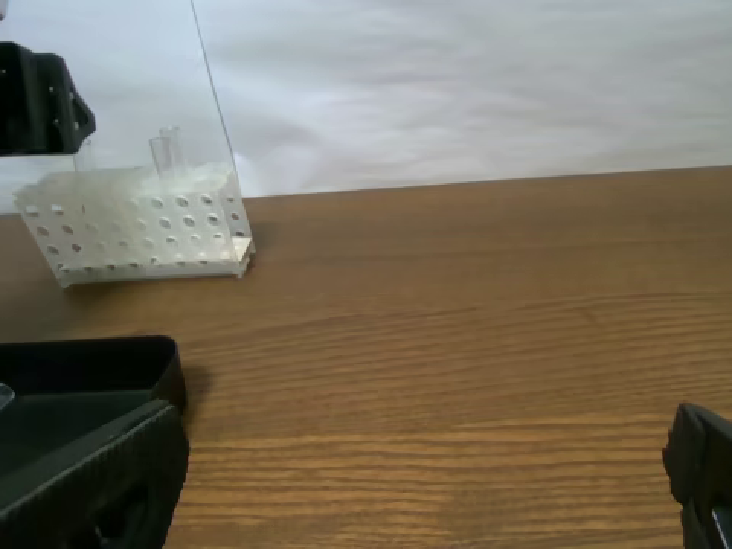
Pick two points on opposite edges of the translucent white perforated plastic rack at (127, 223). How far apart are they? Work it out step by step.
Real size ≈ 18.9 cm
Edges: (21, 213), (241, 199)
Size in the image = √((241 − 21)² + (213 − 199)²) = 220 px
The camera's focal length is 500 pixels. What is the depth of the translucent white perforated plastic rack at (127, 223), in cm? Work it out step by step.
Distance from the camera = focal length × real size ÷ size in the image = 500 × 18.9 ÷ 220 = 43.0 cm
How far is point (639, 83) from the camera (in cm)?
57.7
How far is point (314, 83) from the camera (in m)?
0.56
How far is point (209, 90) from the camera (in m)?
0.56
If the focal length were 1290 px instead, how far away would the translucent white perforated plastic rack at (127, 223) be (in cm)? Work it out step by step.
Distance from the camera = focal length × real size ÷ size in the image = 1290 × 18.9 ÷ 220 = 110.8 cm
